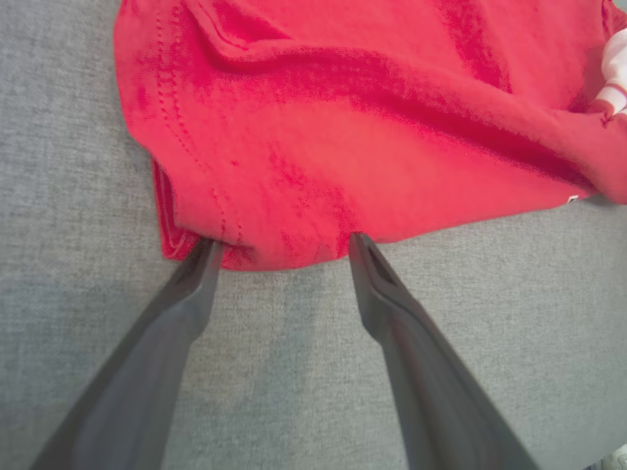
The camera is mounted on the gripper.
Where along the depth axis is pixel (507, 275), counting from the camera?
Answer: 0.172 m
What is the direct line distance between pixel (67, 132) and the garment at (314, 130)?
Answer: 0.083 m
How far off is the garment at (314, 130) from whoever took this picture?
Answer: 0.124 m
